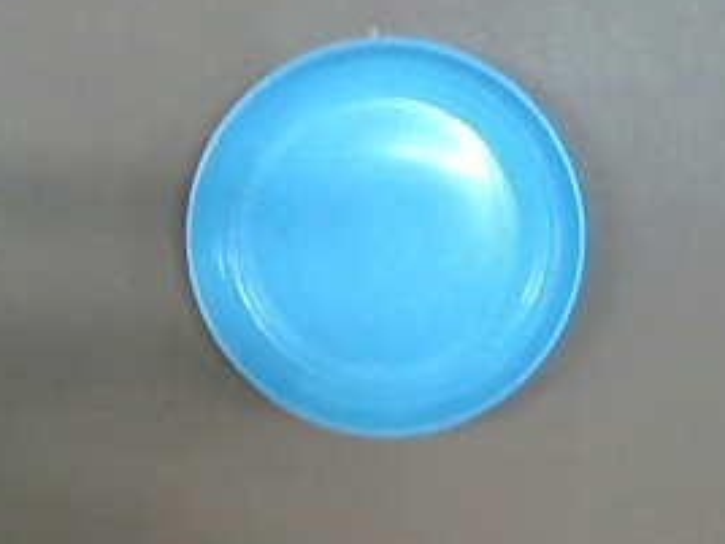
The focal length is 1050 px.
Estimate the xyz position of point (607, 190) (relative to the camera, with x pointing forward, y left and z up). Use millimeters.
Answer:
(527, -125, 41)

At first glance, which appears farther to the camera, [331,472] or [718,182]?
[331,472]

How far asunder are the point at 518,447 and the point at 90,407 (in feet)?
0.744

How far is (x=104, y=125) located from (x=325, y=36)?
12.4 cm

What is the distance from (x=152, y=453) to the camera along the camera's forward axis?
1.860ft

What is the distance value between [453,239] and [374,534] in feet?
0.539

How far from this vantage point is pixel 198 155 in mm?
543

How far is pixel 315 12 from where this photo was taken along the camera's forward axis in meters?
0.528

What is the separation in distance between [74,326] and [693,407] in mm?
327

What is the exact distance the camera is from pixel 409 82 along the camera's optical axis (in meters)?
0.518

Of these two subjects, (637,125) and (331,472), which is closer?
(637,125)

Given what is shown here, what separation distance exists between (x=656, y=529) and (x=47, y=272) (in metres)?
0.347

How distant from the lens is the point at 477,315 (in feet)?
1.741

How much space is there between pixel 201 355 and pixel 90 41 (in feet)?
0.563

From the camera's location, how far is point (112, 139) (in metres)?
0.546

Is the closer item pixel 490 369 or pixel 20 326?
pixel 490 369

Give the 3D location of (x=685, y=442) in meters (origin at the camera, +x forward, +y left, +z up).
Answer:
(0.542, -0.169, -0.089)

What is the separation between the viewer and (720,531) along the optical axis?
546 mm

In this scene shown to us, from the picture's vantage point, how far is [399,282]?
533 mm

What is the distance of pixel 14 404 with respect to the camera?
570 millimetres

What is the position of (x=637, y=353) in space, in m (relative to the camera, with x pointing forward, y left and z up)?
(0.537, -0.143, -0.042)
